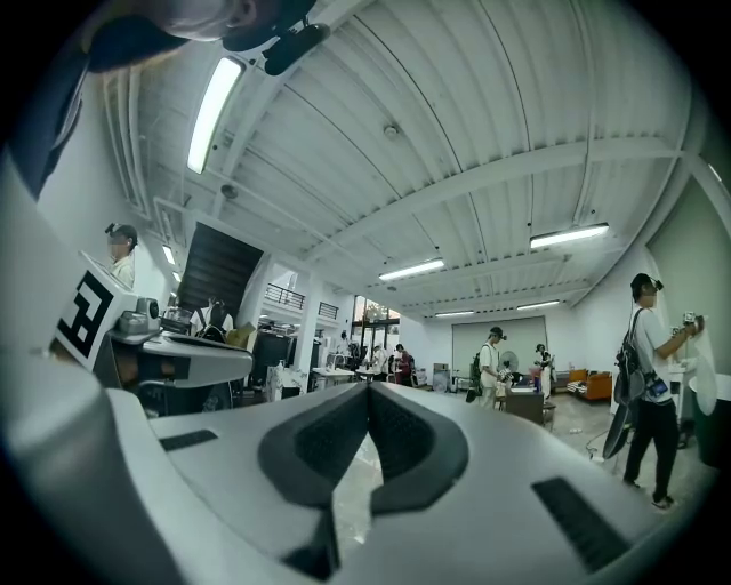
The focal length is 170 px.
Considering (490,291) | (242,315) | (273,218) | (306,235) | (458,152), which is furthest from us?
(490,291)

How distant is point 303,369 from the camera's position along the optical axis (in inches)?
115.82

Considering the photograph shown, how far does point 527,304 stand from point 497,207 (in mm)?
3636

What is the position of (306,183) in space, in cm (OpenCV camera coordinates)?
(-73.7, -135.5, 176.4)

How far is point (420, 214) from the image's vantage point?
6.888 ft

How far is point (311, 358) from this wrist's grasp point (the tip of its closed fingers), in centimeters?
358.4

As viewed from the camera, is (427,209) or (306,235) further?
(306,235)

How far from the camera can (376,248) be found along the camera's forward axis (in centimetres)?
295.4

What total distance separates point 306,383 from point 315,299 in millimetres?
1576

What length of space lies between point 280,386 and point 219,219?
8.653 ft

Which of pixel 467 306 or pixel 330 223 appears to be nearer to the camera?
pixel 330 223

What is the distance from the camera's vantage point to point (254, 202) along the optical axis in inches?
79.24

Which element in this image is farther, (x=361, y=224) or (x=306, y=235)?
(x=306, y=235)

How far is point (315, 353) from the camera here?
3.526 meters

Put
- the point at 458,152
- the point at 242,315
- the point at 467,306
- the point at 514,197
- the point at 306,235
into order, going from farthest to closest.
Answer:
the point at 467,306 → the point at 242,315 → the point at 306,235 → the point at 514,197 → the point at 458,152

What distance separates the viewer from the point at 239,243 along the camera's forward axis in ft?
9.127

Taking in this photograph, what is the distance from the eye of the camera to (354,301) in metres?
5.551

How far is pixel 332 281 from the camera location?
3.726m

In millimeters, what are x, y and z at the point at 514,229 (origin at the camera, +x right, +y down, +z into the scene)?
(2144, -1003, 1985)

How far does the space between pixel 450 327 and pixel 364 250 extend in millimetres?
3846

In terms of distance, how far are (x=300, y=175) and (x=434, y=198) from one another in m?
1.514

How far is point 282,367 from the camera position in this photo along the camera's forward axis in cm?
227.0

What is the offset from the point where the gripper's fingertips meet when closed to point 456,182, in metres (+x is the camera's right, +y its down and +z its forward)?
(0.910, -1.240, 1.363)

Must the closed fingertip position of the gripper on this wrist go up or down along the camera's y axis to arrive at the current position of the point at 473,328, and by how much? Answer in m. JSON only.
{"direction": "down", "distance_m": 0.943}

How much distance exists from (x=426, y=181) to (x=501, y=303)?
413.1 centimetres

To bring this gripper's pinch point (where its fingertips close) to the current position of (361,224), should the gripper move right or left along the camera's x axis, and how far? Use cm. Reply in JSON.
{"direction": "left", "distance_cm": 9.3}

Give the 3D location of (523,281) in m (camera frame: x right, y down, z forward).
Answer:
(3.689, -0.371, 3.273)
